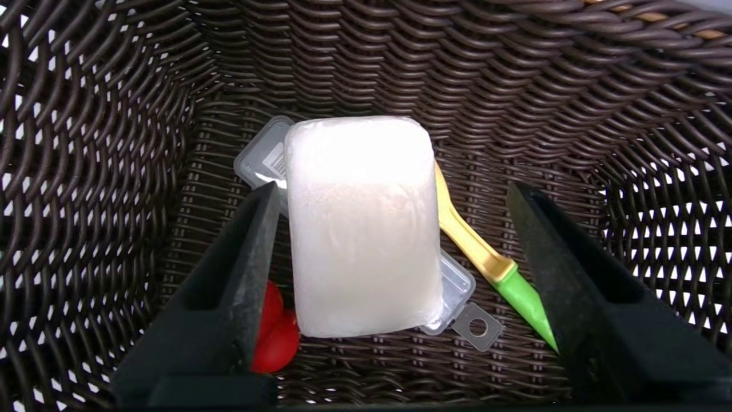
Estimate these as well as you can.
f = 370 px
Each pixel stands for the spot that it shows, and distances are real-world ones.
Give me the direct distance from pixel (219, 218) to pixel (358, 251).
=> 0.092 m
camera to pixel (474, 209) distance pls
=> 0.207 m
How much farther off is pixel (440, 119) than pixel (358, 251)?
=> 0.060 m
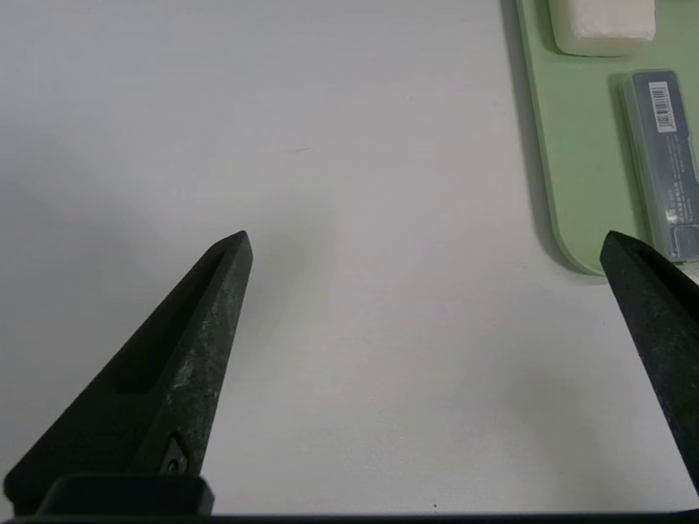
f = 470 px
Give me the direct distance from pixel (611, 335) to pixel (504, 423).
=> 0.087 m
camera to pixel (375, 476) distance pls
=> 0.260 m
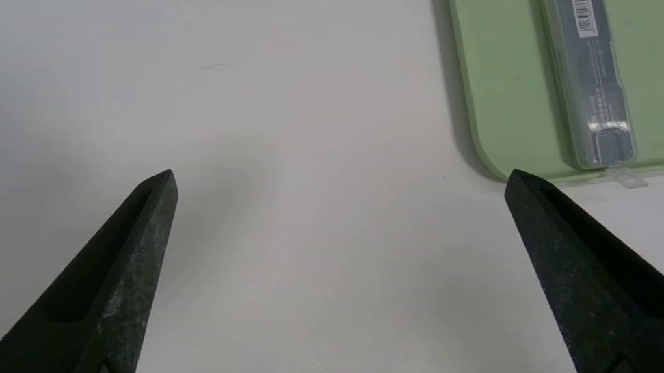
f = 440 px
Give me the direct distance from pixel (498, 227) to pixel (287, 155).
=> 0.138 m
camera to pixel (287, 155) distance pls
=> 0.262 m
